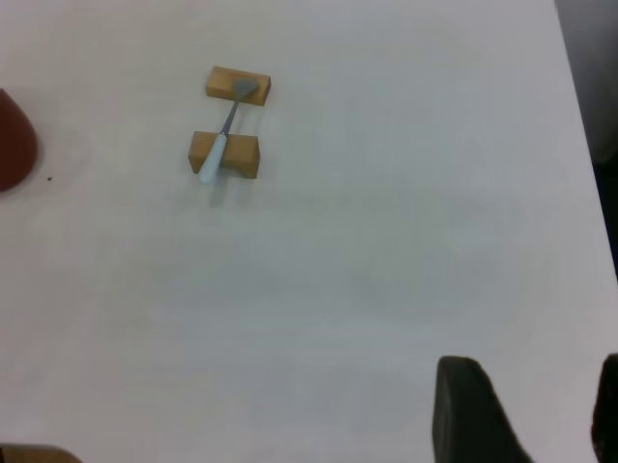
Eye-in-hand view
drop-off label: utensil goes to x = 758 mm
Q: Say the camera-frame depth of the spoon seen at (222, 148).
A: around 54.3 centimeters
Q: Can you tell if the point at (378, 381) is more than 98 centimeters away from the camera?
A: no
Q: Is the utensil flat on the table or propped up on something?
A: It's propped up, resting across two wooden blocks.
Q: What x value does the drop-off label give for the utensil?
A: 758 mm
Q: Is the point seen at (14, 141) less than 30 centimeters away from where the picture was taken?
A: no
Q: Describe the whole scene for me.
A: A pale, mostly bare tabletop seen from above, with a small grey utensil lying across two wooden blocks. A reddish-brown rounded object is cut off at the left edge and something tan shows at the bottom left corner. Dark gripper fingers come in at the bottom right.
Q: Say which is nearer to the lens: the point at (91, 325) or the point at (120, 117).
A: the point at (91, 325)
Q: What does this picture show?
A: A wrist camera view of a light tabletop with a spoon-like utensil laid over two wooden blocks and dark gripper fingers at the lower right.
